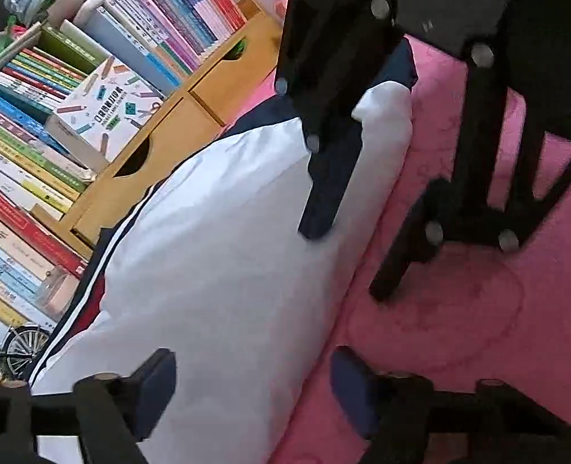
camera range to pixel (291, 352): 0.165m
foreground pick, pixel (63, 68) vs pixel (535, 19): Pixel (535, 19)
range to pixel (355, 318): 0.172m
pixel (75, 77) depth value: 0.476m
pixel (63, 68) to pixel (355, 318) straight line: 0.498m
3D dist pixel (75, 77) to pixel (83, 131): 0.123m
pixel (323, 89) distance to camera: 0.153m
